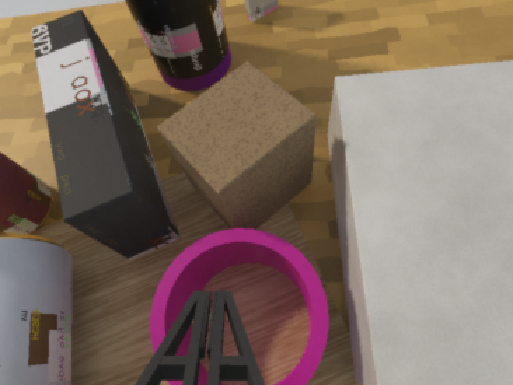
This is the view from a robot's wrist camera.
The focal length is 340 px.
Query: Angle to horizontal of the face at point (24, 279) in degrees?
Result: 55°
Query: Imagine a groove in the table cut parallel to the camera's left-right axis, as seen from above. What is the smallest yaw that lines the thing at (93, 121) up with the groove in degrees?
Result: 67°
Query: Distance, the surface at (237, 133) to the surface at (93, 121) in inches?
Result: 3.4 inches
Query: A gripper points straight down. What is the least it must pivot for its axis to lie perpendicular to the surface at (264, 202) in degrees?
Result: 90°
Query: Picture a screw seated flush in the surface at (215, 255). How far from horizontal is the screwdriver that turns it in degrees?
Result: 0°
